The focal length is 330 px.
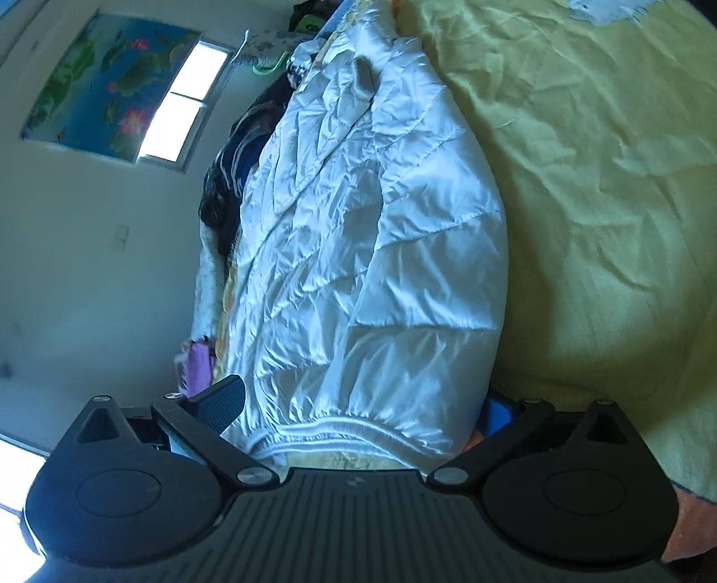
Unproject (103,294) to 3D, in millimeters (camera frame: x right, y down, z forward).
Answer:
(-1699, -47, 1803)

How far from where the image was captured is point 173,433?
0.071 meters

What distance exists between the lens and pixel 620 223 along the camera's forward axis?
0.343 ft

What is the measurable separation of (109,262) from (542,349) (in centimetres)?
242.4

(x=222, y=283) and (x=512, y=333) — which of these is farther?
(x=222, y=283)

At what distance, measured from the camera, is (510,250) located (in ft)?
0.509

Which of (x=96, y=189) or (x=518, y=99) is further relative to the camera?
(x=96, y=189)

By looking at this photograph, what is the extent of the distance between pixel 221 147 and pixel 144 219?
731mm

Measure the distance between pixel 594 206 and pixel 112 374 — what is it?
258.6cm

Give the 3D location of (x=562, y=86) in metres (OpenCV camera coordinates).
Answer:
(0.115, -0.119, 0.130)

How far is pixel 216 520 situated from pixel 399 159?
236 millimetres

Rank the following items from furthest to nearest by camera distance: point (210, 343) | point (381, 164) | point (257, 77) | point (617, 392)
1. point (257, 77)
2. point (210, 343)
3. point (381, 164)
4. point (617, 392)

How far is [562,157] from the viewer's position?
13.2 cm

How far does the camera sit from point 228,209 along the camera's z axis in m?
1.148

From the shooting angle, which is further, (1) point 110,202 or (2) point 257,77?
(2) point 257,77

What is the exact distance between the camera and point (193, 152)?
1971mm

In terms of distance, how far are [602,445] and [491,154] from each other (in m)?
0.171

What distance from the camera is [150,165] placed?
184.1 centimetres

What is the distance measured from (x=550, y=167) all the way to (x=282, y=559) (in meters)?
0.183

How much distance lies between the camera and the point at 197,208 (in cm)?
204.6

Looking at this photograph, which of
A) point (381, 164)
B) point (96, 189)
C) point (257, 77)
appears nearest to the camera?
point (381, 164)

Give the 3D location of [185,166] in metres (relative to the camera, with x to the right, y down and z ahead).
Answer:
(-1.160, -0.929, 1.959)

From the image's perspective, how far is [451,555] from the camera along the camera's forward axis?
0.037 m
